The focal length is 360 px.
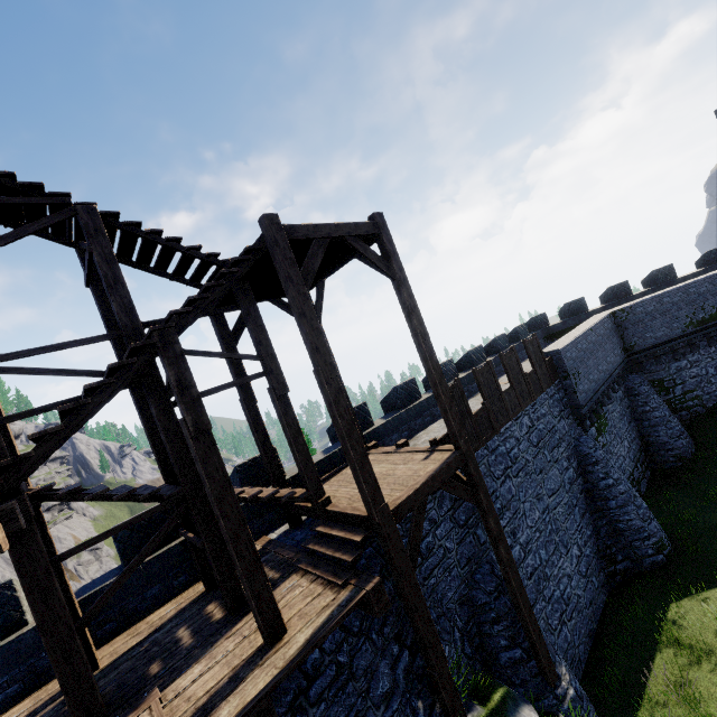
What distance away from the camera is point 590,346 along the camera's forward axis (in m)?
17.1

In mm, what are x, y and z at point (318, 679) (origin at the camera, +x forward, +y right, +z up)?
(5465, -606, -4893)

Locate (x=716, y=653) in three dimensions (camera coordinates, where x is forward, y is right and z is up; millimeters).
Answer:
(9828, 9813, -8093)

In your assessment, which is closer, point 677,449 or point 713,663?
point 713,663

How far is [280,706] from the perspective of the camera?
197 inches

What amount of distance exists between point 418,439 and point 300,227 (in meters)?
9.04

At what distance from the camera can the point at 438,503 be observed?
30.5 feet

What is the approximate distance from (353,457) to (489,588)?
5927 mm

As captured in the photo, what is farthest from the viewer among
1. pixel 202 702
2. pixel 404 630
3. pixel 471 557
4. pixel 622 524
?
pixel 622 524

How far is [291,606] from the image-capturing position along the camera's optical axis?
6219 mm

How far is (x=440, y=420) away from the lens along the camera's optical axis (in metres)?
14.8

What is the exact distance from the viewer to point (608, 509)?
14148 mm

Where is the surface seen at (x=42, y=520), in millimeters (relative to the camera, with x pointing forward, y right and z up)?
(6535, -5769, -2951)

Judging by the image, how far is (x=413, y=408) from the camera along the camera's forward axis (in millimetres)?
14531

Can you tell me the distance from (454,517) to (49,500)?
338 inches

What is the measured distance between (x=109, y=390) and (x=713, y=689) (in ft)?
49.7

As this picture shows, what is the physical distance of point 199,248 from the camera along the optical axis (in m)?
7.89

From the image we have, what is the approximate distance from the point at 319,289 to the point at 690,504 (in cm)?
1872

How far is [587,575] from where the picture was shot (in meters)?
13.0

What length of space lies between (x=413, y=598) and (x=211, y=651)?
3.53 m

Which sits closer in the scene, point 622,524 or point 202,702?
point 202,702

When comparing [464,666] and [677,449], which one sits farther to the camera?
[677,449]

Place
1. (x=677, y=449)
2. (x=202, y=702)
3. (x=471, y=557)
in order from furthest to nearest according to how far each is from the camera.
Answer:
1. (x=677, y=449)
2. (x=471, y=557)
3. (x=202, y=702)
